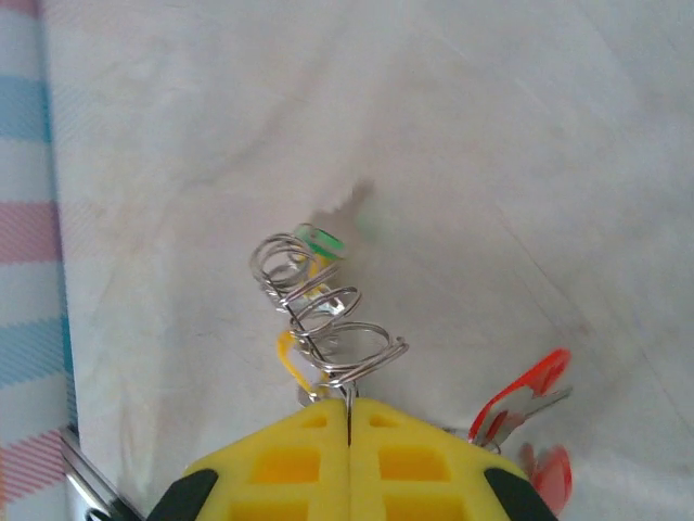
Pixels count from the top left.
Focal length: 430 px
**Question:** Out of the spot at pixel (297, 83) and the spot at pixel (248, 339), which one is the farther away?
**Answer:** The spot at pixel (248, 339).

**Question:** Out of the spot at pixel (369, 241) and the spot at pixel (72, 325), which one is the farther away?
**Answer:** The spot at pixel (72, 325).

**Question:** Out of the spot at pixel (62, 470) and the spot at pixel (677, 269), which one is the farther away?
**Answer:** The spot at pixel (62, 470).

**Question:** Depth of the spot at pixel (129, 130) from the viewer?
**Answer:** That's 15.9 inches.

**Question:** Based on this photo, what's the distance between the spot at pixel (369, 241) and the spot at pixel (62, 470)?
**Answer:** Straight line: 28.3 inches.

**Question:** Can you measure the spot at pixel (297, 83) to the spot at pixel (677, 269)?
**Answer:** That's roughly 8.1 inches.

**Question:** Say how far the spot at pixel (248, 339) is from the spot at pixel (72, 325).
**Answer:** ~15.8 inches

